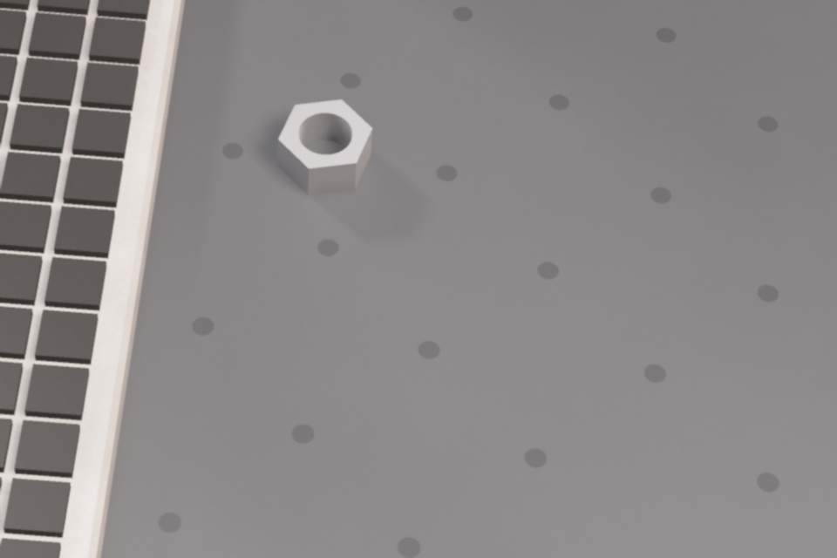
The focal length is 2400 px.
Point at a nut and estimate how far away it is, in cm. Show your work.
Location: (330, 128)
Edge pixels: (278, 152), (370, 142)
Size in the image = √((370 - 278)² + (152 - 142)²) = 93 px
Actual size ≈ 2.9 cm
Depth = focal length · actual size / size in the image = 2400 · 2.9 / 93 = 74.8 cm
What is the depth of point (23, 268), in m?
0.703
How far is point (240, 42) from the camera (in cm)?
78.2
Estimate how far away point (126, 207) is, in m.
0.721
